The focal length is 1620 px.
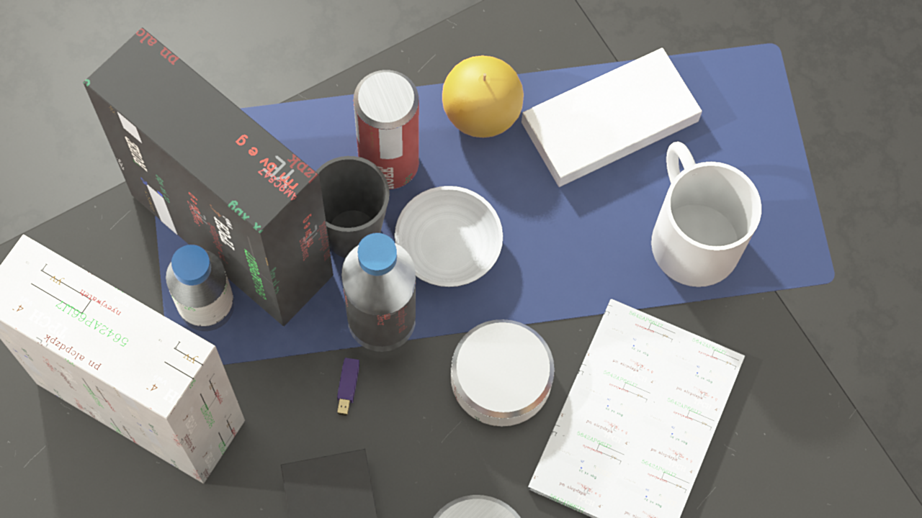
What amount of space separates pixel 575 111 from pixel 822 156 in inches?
38.96

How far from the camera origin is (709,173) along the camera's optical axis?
4.452 feet

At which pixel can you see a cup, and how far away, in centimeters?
[352,201], 139.6 centimeters

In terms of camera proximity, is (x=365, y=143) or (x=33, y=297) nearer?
(x=33, y=297)

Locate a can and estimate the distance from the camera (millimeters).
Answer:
(388,124), 1300 millimeters

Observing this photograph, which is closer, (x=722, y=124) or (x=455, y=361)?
(x=455, y=361)

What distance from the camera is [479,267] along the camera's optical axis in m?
1.388

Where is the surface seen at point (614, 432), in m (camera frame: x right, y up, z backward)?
(0.128, -0.144, -1.343)

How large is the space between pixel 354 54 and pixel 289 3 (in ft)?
0.421

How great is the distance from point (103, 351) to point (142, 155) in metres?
0.180

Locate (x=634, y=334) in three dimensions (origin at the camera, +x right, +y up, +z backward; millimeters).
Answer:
(147, -64, -1373)

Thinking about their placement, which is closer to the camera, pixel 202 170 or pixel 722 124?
pixel 202 170

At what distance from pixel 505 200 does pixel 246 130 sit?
0.303 metres

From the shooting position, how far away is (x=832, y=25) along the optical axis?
2.401m

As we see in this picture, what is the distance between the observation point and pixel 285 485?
1.294 metres

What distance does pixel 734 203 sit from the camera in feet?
4.545

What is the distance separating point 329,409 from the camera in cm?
135.5

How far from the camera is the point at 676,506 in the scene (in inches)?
52.07

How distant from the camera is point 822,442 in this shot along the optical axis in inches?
53.36
